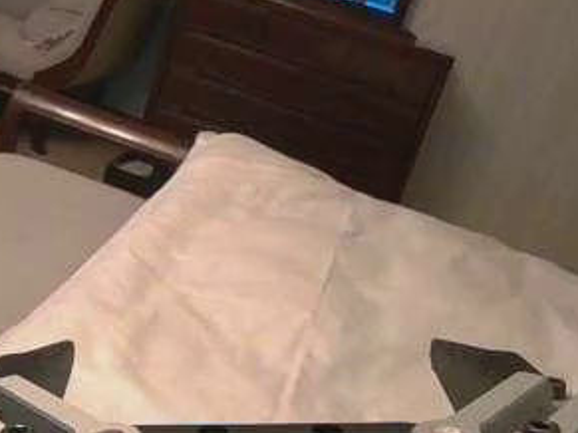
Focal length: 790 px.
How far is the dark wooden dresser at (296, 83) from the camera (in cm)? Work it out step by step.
Actual span ≈ 110.6 cm
Endpoints: (168, 41), (425, 125)
Span in pixels = √((425 - 168)² + (125 - 41)²) = 270 px
Depth = focal length · actual span / span in pixels = 790 · 110.6 / 270 = 323.6 cm
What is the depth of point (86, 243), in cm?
150.0
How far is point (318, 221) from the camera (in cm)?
144.6
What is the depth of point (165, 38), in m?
3.306
